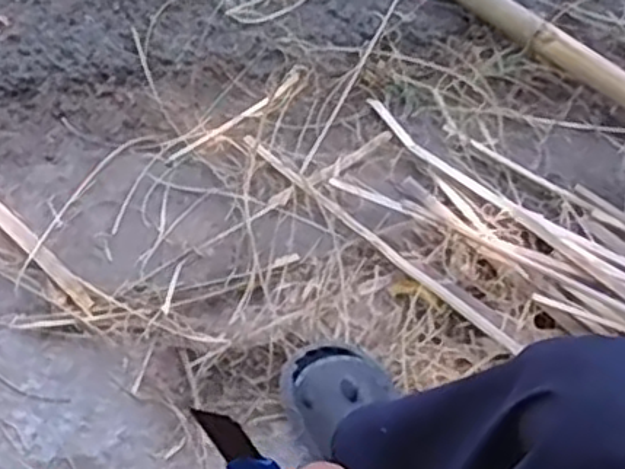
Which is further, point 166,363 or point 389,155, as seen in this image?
point 389,155

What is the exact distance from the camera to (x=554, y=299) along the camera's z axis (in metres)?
1.153

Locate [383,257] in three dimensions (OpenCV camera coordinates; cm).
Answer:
(9.8, 3.1, 118.7)

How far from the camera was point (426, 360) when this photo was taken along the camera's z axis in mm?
1114

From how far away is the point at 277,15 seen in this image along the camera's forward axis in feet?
4.544

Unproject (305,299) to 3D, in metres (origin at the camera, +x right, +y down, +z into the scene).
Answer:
(-0.010, 0.085, 1.135)

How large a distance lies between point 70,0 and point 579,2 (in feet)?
2.843

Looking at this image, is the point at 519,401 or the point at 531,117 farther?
the point at 531,117

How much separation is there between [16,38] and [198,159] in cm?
34.8

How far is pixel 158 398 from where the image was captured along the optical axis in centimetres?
105.6

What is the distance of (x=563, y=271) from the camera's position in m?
1.175

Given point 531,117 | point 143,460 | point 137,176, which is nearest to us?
point 143,460

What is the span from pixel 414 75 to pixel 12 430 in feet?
2.689

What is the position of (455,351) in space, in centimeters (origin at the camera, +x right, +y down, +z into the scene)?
(18.6, 15.3, 112.9)

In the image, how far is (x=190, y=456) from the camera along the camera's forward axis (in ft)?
3.308

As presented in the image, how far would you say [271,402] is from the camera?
1.075m

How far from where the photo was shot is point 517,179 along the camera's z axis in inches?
51.98

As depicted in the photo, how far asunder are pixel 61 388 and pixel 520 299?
605 millimetres

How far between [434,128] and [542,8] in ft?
1.106

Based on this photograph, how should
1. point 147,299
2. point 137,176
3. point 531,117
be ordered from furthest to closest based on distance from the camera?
point 531,117, point 137,176, point 147,299

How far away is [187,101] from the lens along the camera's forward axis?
1.305 metres

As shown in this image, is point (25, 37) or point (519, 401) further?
point (25, 37)

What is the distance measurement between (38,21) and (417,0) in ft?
2.033
